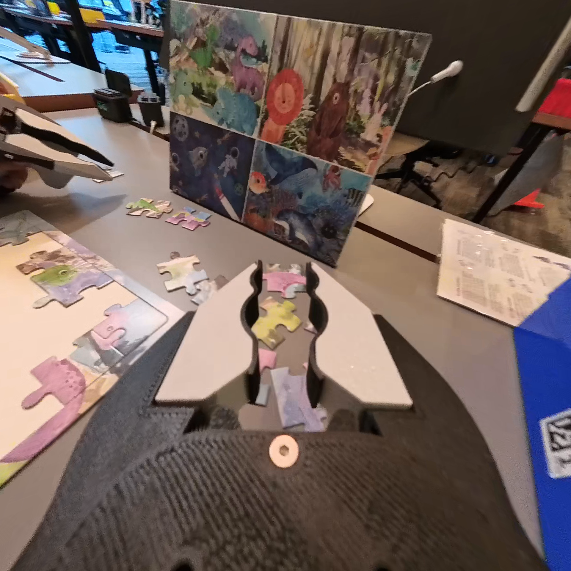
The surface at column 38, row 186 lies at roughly 36.6 cm from the camera.
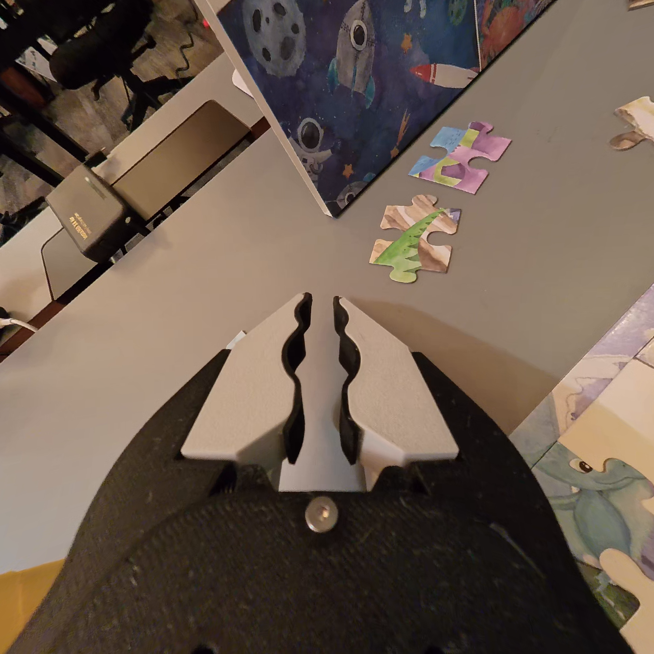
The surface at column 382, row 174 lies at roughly 19.8 cm from the camera.
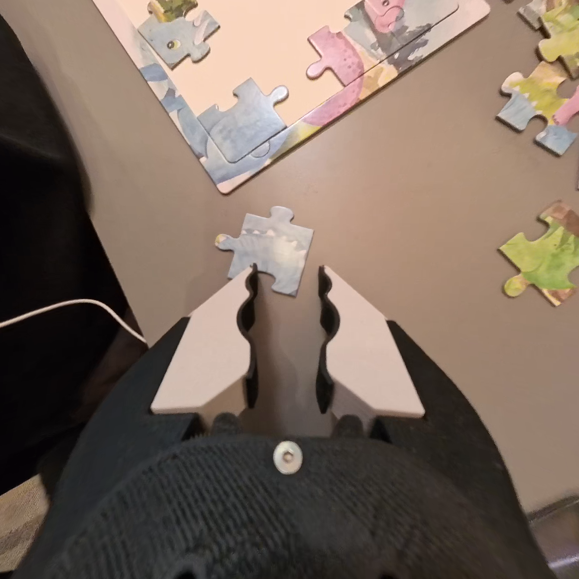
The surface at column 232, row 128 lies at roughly 17.0 cm from the camera.
